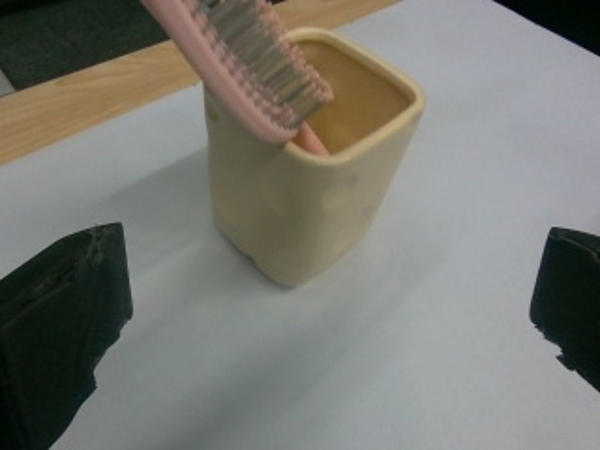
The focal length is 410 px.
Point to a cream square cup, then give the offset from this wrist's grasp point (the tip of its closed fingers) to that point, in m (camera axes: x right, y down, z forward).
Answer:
(314,169), offset (-0.002, -0.029, 0.043)

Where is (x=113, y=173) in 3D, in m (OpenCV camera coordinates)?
(-0.128, -0.036, 0.277)

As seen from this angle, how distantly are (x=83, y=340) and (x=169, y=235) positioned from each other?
0.632ft

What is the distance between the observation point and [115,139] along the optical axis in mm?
296

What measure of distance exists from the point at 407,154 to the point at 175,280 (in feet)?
0.666

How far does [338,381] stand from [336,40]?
0.585ft

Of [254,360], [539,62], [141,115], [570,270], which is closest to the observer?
[570,270]

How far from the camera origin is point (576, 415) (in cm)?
22.3

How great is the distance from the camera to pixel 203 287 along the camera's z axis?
0.778ft

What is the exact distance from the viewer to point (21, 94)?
1.105 ft

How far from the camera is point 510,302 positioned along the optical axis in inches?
10.21

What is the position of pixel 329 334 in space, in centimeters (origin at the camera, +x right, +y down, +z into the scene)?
(1.6, 6.2, 23.1)

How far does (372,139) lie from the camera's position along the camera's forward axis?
0.541 ft

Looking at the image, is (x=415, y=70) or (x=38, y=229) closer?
(x=38, y=229)

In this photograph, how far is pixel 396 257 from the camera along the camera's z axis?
0.268 metres

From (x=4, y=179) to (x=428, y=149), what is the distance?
0.309 m

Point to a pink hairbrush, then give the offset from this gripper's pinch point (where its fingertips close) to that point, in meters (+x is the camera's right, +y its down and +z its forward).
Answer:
[248,60], offset (-0.023, -0.058, 0.010)

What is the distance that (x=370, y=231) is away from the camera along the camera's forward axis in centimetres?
27.7

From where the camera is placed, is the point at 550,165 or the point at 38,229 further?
the point at 550,165
